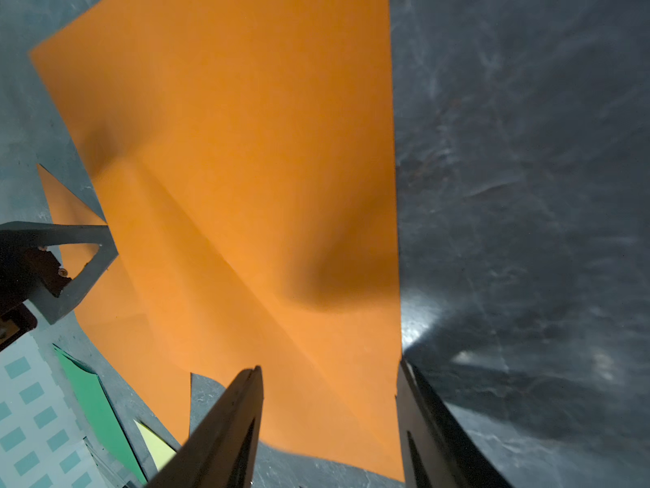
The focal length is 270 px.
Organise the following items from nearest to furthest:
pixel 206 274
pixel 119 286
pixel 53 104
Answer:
pixel 206 274 < pixel 53 104 < pixel 119 286

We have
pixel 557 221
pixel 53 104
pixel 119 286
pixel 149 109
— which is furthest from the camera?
pixel 119 286

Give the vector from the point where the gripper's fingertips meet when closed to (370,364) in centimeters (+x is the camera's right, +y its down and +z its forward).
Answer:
(1.7, -0.5, 0.9)

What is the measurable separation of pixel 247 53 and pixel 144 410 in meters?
0.344

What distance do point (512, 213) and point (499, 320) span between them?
2.9 cm

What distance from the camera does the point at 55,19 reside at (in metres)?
0.137

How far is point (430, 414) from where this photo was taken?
0.230ft

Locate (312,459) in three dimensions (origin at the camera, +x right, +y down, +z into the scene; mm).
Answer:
(-7, 108, 150)

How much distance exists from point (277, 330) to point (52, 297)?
0.175 m

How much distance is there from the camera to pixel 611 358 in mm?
66

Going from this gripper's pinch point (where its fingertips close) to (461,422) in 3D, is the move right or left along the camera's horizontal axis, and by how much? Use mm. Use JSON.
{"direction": "right", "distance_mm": 46}

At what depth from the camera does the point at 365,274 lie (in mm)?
93

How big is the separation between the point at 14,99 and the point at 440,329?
0.320 m

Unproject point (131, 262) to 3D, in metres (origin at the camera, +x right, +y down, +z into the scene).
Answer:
(-0.132, 0.011, 0.186)

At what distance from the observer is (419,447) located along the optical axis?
0.232 ft

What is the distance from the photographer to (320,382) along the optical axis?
12.5cm

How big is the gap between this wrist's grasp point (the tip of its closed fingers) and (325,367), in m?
0.023

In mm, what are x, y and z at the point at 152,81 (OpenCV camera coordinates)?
(-71, -62, 111)

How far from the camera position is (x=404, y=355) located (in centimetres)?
9.6

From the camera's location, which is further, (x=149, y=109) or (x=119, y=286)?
(x=119, y=286)

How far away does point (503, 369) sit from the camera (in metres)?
0.080

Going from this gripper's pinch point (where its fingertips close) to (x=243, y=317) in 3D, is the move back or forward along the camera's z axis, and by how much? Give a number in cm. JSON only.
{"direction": "forward", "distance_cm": 4.2}

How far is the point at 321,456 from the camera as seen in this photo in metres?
0.144

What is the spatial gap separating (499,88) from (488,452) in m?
0.103

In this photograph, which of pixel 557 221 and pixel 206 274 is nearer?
pixel 557 221

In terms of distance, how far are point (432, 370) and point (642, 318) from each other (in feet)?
0.171
